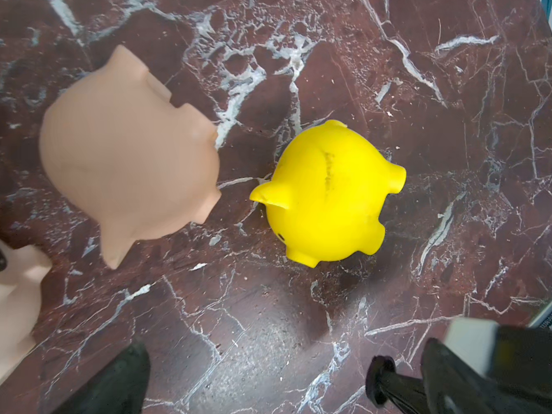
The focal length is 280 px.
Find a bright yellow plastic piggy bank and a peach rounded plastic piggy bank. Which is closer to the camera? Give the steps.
Bright yellow plastic piggy bank: at (330, 186), depth ≈ 20.8 cm
Peach rounded plastic piggy bank: at (129, 156), depth ≈ 16.3 cm
Compare the depths: 16.3 < 20.8
Closer to the camera: peach rounded plastic piggy bank
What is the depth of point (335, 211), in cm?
20.8
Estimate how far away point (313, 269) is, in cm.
30.1
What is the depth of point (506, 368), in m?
0.110
